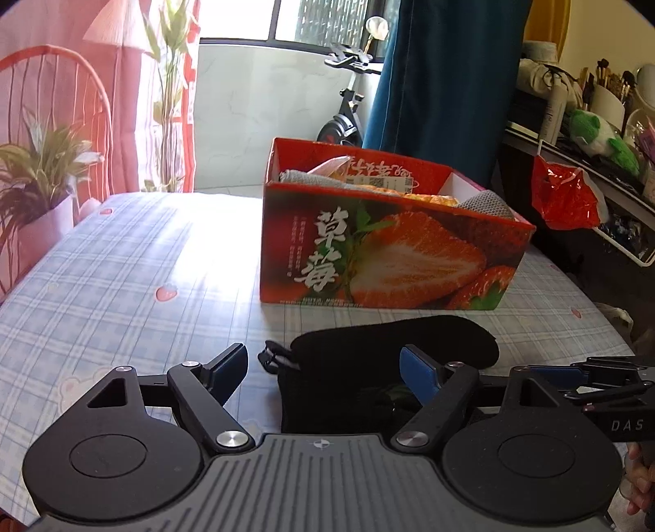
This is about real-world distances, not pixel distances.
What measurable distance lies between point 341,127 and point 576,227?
1512mm

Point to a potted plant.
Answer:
(37, 192)

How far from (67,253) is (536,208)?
0.79 metres

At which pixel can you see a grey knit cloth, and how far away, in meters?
(484, 204), 0.324 meters

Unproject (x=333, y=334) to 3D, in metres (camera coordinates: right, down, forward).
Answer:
(0.009, 0.051, 0.272)

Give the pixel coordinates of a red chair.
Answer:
[61, 98]

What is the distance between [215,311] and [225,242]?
138 millimetres

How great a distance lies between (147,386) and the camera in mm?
84

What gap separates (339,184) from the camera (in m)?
0.30

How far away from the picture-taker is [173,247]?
0.38 metres

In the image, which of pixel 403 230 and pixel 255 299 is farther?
pixel 255 299

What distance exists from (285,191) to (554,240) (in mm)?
999

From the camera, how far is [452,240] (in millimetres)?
293

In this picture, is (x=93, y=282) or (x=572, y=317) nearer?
(x=93, y=282)

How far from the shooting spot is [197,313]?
0.29 m

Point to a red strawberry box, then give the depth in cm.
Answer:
(393,250), 29.2 cm

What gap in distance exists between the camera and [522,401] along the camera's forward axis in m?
0.08

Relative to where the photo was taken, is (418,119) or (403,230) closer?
(403,230)

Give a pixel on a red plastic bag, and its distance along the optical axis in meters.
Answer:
[565, 198], 0.422 meters

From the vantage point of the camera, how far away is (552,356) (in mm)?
305

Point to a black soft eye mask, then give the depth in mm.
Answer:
(369, 360), 255 mm

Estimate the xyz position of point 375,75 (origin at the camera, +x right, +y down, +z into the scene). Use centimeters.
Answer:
(31.2, -120.2, 153.2)

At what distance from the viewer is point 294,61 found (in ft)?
5.54
